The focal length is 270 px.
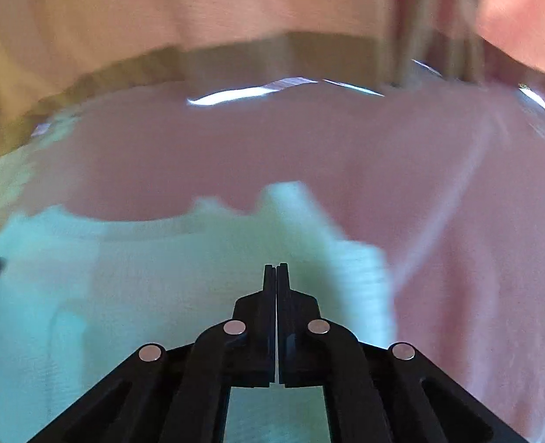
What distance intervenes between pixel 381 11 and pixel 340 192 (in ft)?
0.654

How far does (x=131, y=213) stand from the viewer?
22.8 centimetres

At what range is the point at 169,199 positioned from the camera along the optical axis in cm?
23.0

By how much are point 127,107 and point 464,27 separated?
0.490 metres

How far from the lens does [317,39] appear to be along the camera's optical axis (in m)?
0.254

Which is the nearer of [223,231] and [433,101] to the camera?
[223,231]

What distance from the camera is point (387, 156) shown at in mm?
220

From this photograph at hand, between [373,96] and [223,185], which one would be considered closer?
[223,185]

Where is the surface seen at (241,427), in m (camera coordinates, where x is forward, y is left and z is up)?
(0.125, 0.018, -0.121)

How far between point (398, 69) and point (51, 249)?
17.24 inches

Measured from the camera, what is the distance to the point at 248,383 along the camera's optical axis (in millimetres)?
71

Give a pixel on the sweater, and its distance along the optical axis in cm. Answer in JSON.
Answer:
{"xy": [144, 298], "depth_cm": 17.8}

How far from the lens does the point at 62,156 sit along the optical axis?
32.0 cm

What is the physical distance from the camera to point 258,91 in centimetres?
30.9

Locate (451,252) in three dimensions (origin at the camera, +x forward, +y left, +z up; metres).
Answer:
(0.165, -0.129, -0.025)

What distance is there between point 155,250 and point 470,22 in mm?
430

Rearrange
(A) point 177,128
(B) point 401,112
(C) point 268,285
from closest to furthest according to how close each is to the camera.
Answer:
(C) point 268,285 < (B) point 401,112 < (A) point 177,128

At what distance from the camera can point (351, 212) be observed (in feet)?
0.641
